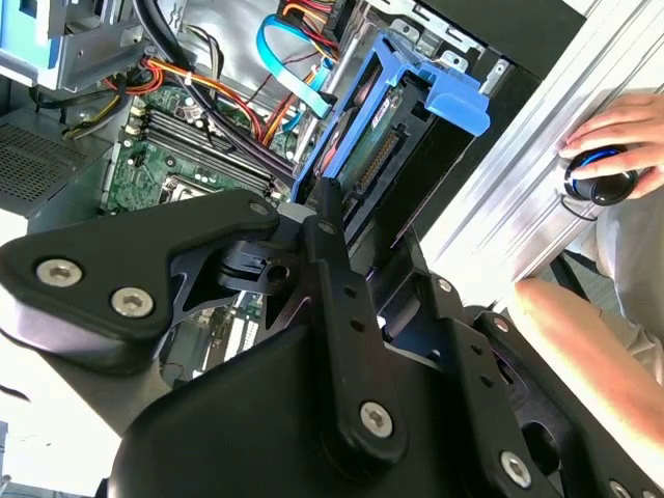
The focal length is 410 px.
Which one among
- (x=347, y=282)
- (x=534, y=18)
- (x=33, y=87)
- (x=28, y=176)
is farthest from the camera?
(x=33, y=87)

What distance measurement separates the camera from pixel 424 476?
67 mm

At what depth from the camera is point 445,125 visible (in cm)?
12.7

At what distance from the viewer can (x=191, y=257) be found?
0.090 meters

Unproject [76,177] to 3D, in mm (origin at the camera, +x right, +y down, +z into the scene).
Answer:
(-223, -60, 356)

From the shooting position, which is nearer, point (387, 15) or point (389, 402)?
point (389, 402)

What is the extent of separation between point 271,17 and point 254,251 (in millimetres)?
190

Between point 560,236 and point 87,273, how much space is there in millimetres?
539

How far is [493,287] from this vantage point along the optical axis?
1.790ft

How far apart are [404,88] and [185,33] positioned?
12.05 inches

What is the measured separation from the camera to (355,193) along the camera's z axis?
14.6cm

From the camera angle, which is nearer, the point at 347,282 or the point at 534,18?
the point at 347,282

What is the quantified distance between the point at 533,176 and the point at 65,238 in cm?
47.6

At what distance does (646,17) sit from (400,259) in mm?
410

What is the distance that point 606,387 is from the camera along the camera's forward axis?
1.256 ft

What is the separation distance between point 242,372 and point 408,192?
0.089 m

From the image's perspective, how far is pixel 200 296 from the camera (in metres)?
0.105

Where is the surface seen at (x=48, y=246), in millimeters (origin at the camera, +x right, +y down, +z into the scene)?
(-49, 0, 70)

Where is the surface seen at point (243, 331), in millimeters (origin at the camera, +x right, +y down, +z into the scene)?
(-111, 106, 516)

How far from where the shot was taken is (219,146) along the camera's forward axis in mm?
405

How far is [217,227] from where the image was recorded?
95 millimetres

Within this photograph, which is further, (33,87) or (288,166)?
(33,87)

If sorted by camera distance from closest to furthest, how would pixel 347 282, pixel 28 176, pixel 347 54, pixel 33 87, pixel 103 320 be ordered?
pixel 103 320 → pixel 347 282 → pixel 347 54 → pixel 28 176 → pixel 33 87
